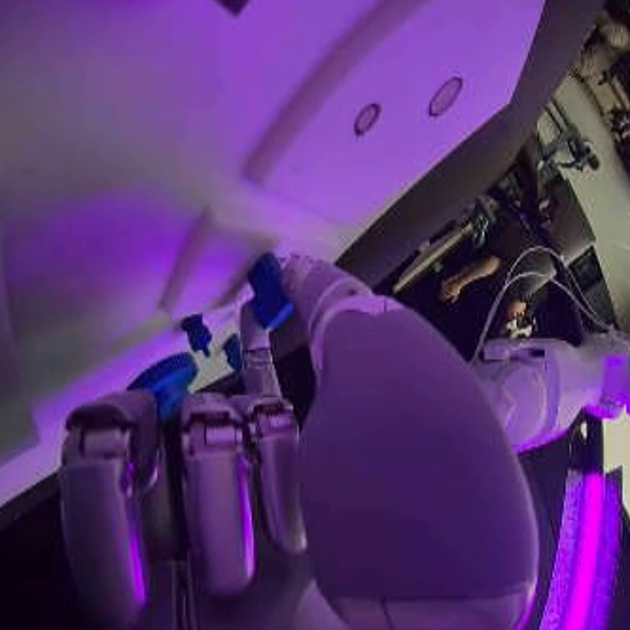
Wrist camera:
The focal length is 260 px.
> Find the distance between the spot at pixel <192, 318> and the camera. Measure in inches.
Looks like 5.6 inches.
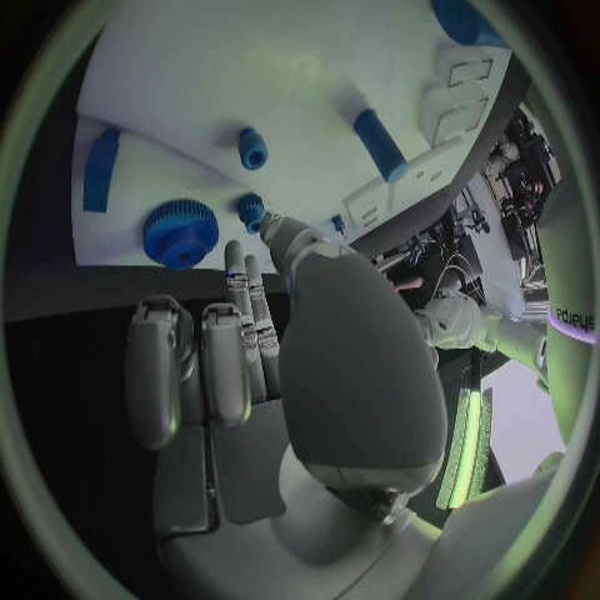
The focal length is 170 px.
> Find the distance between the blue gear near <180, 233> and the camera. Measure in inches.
Looks like 3.9 inches.
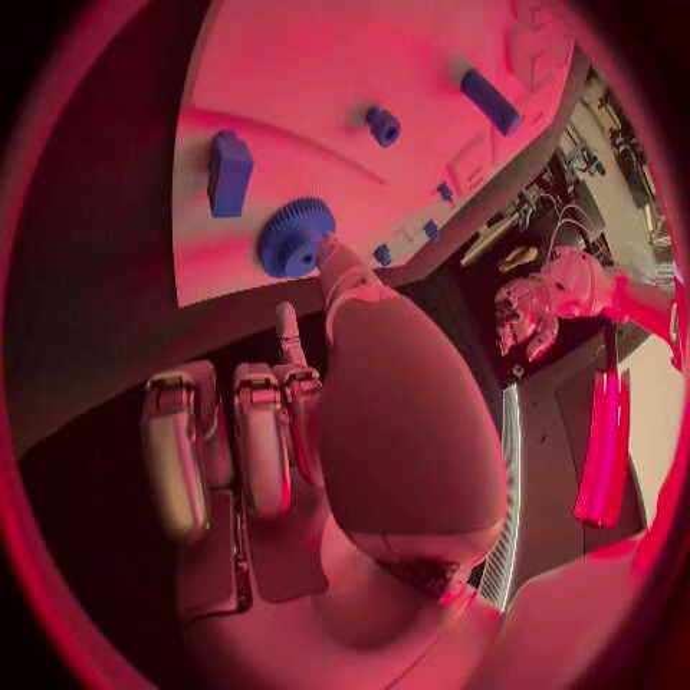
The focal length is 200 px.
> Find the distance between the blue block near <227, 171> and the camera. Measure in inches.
Looks like 2.0 inches.
